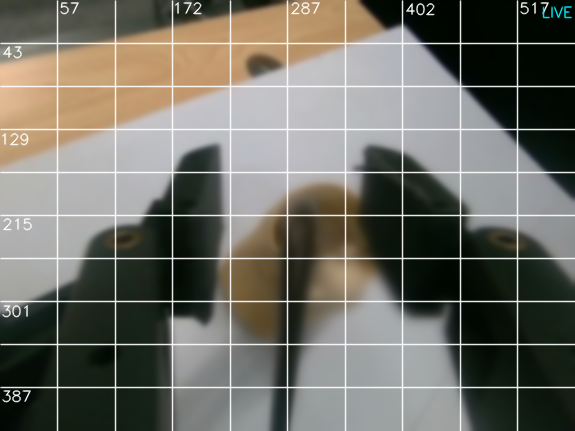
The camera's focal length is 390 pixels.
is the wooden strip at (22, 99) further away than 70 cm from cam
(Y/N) N
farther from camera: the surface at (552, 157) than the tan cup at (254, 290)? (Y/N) Y
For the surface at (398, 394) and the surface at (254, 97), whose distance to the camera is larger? That's the surface at (254, 97).
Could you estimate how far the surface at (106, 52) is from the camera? Close to 33.7 cm.
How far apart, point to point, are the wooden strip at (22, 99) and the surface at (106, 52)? Just about 8.8 cm.
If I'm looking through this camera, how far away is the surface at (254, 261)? Somewhere near 21.4 cm.
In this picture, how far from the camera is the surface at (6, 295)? The surface at (6, 295) sits about 20.5 cm away.
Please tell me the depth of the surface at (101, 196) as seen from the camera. About 25.4 cm from the camera.
